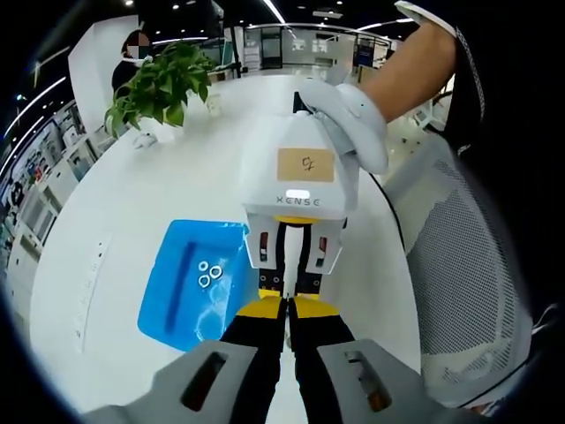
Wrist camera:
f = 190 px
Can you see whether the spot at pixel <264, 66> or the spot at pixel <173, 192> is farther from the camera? The spot at pixel <264, 66>, it's more distant.
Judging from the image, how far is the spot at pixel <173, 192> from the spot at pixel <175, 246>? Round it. Somewhere around 7 inches.
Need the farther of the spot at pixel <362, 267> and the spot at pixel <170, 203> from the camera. The spot at pixel <170, 203> is deeper.
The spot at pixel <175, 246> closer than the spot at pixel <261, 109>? yes
